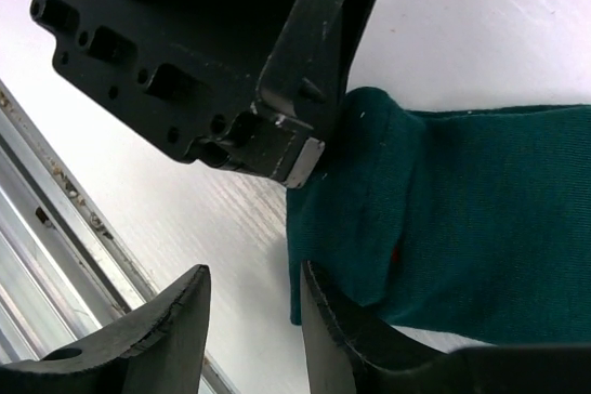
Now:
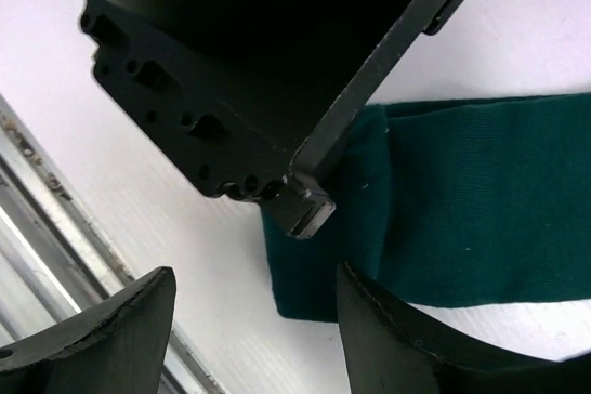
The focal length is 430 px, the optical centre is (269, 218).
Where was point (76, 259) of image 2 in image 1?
[117, 298]
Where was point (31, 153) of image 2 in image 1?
[76, 194]
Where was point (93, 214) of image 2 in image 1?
[131, 250]
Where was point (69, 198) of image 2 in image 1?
[111, 237]
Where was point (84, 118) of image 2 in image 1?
[122, 154]
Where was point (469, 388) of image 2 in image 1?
on the gripper
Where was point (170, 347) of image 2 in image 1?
[211, 392]
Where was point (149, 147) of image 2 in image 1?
[183, 177]
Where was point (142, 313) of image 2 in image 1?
on the gripper
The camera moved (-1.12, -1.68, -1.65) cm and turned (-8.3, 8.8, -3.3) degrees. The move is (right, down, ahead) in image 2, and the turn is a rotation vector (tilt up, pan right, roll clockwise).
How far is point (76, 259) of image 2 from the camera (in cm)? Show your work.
Match in image 1: (117, 298)
Lens distortion: small
Corrected for the turn = (117, 298) rotated by (8.3, -8.8, 3.3) degrees = (38, 227)
Shift in x = 38 - 76 = -38 px
Pixels from centre = 38 - 269 = -231 px
Depth = (focal length · move right - pixels from centre · move ahead) / shift = (430 · (-1.12) - (-231) · (-1.65)) / (-38) = (-481.6 - 381.15) / (-38) = -862.75 / (-38) = 22.7 cm
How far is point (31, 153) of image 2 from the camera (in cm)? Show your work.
Match in image 1: (76, 194)
Lens distortion: small
Corrected for the turn = (76, 194) rotated by (8.3, -8.8, 3.3) degrees = (-12, 111)
Shift in x = -12 - 31 = -43 px
Pixels from centre = -12 - 269 = -281 px
Depth = (focal length · move right - pixels from centre · move ahead) / shift = (430 · (-1.12) - (-281) · (-1.65)) / (-43) = (-481.6 - 463.65) / (-43) = -945.25 / (-43) = 22.0 cm
